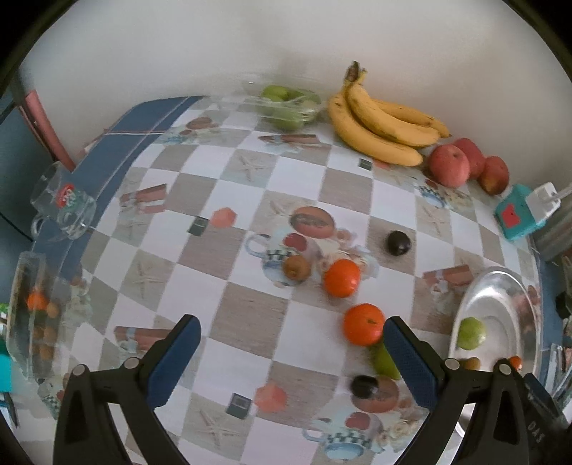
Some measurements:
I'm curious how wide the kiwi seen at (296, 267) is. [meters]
about 0.025 meters
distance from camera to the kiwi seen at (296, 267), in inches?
about 8.1 inches
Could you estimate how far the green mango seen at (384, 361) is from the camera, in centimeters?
about 16.5 centimeters
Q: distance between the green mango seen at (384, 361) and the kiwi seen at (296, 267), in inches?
about 4.8 inches
